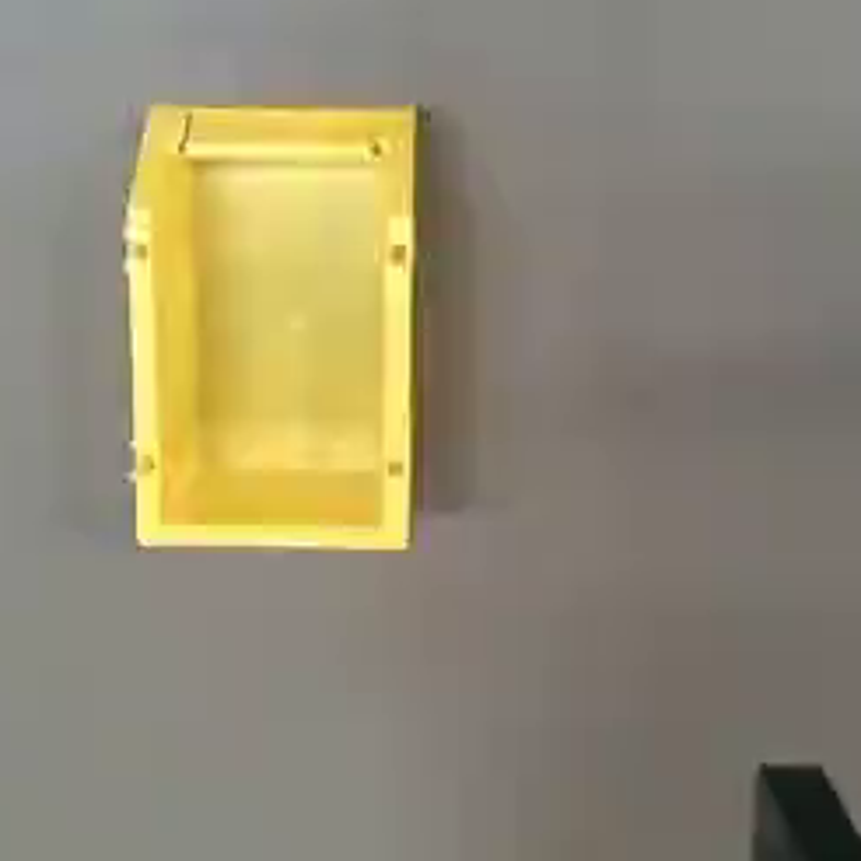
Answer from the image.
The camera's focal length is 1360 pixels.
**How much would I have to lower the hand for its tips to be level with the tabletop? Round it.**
19 inches.

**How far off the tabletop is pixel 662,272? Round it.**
0 inches.

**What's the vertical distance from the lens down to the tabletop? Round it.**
24 inches.

